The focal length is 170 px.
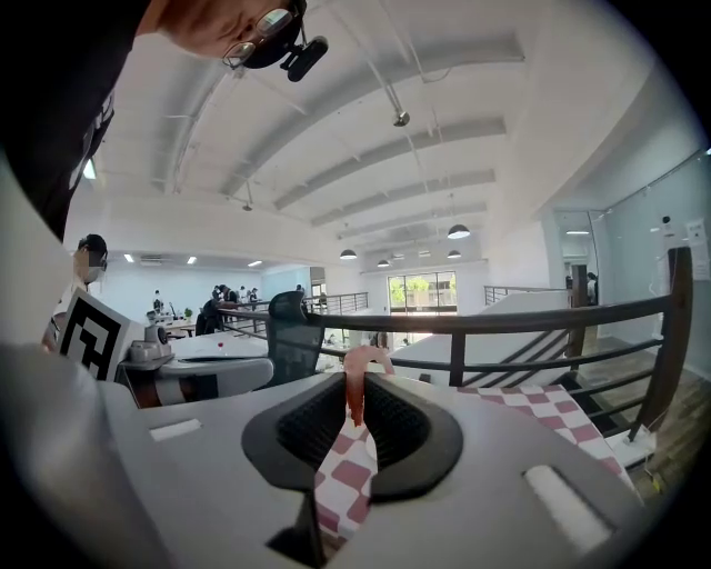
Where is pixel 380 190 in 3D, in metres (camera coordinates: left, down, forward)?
(-0.687, -2.577, 4.059)

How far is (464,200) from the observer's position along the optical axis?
3.97 meters

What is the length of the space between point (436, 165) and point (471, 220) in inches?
100.48

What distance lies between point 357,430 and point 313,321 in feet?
1.76

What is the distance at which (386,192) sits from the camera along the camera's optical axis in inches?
164.73

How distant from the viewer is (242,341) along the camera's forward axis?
1382 mm

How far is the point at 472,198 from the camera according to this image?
12.522 feet

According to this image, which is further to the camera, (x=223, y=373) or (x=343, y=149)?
(x=343, y=149)

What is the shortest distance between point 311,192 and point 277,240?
162.6 centimetres

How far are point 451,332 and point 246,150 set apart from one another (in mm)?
3733

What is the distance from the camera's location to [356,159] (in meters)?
2.96

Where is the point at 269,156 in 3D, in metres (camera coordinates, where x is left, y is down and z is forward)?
(1.441, -2.229, 2.230)

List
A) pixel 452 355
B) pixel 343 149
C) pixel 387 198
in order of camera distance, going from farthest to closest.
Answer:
1. pixel 387 198
2. pixel 343 149
3. pixel 452 355

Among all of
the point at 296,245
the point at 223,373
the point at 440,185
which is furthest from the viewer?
the point at 296,245

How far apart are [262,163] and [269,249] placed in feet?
7.34

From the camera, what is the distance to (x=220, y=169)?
2289 millimetres

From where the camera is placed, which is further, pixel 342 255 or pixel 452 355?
pixel 342 255

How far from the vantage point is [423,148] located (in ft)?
7.90

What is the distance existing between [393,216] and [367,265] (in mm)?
2075

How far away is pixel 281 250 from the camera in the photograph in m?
4.43

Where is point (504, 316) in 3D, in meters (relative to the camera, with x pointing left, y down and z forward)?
(-0.598, 0.114, 0.531)

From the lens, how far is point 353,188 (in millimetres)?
3884

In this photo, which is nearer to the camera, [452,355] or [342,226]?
[452,355]
